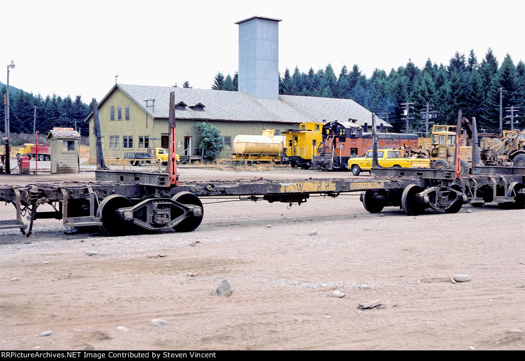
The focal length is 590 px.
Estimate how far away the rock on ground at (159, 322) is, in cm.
577.0
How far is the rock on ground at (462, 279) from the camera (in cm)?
780.1
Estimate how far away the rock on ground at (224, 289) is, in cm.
697.7
